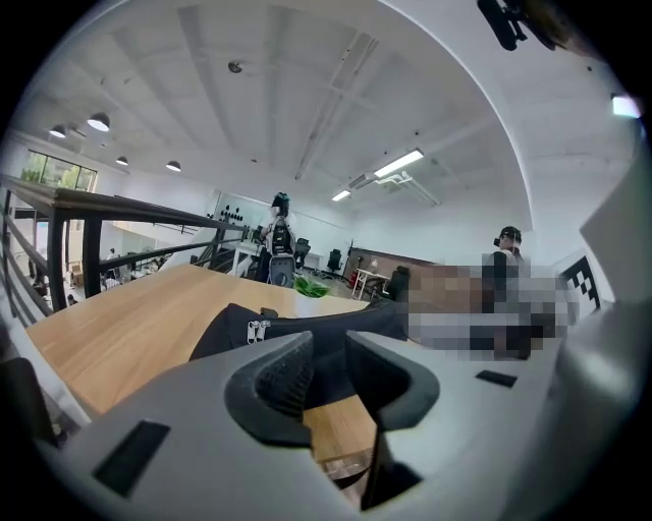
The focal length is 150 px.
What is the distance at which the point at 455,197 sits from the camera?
2575mm

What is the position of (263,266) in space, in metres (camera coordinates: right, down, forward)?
(-0.752, 0.090, 1.753)

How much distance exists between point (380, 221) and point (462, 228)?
2631 millimetres

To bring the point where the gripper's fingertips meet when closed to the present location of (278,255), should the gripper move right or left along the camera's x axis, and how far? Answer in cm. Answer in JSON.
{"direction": "left", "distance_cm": 53.7}

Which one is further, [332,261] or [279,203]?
[332,261]

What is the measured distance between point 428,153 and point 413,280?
2.630 metres

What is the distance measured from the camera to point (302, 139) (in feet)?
11.188

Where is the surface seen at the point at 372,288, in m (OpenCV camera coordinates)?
(1.240, 0.812, 4.010)

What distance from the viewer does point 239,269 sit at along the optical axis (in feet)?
9.340

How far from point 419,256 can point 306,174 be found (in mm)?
4610

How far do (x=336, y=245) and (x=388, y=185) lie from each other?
3.371 m

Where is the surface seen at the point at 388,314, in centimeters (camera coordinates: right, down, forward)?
(15.2, 13.9, 34.8)

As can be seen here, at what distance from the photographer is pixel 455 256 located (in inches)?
96.62

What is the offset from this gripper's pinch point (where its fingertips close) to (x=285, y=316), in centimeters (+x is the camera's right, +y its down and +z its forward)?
(-15.7, 16.2, 42.3)

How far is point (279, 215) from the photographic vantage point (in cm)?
174.8

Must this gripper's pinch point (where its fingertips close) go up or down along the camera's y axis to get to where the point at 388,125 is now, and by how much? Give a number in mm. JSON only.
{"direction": "up", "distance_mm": 2443}

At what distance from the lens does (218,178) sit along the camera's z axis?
486.1 cm

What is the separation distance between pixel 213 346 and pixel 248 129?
17.207ft

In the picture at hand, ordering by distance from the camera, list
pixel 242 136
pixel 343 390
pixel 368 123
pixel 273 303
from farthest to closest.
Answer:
pixel 242 136 > pixel 368 123 > pixel 273 303 > pixel 343 390

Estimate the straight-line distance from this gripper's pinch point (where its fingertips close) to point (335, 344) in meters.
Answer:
0.179

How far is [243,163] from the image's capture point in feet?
16.671

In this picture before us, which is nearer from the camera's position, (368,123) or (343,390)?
(343,390)

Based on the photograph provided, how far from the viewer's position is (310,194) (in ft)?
19.553

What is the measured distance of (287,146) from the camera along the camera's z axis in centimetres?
381.2

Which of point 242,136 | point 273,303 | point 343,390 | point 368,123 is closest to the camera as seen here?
point 343,390

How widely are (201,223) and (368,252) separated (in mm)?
4654

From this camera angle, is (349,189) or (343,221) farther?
(343,221)
